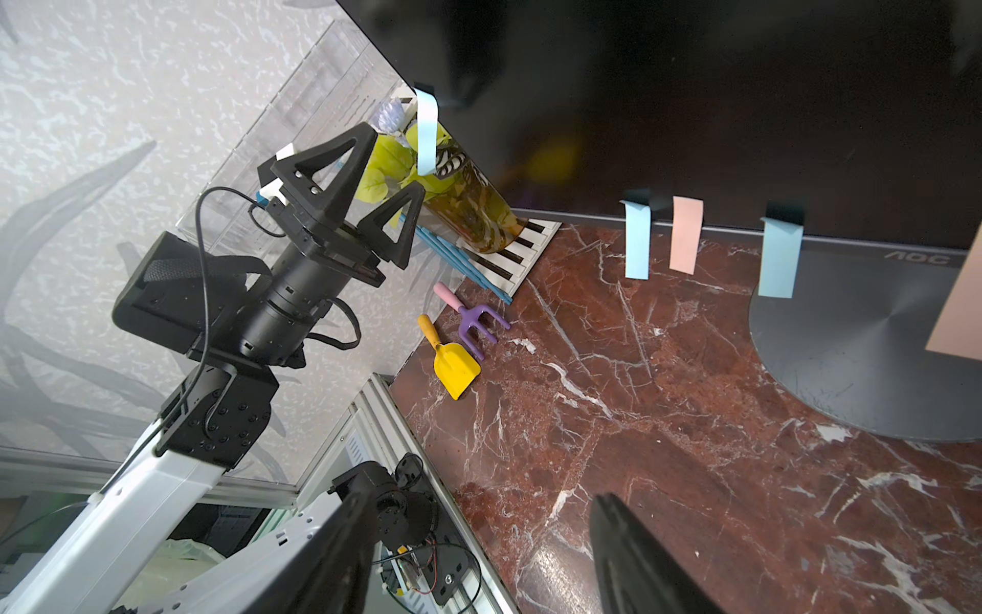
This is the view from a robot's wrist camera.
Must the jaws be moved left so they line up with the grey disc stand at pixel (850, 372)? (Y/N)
N.
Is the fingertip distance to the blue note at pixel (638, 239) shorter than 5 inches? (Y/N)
N.
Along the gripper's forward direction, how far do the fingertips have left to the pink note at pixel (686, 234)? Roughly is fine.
21 centimeters.
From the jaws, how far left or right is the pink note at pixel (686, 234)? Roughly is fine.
16 centimeters to the right.
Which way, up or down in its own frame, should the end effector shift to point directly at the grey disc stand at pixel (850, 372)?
Down.
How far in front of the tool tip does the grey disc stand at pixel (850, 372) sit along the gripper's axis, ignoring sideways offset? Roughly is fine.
19 centimeters.
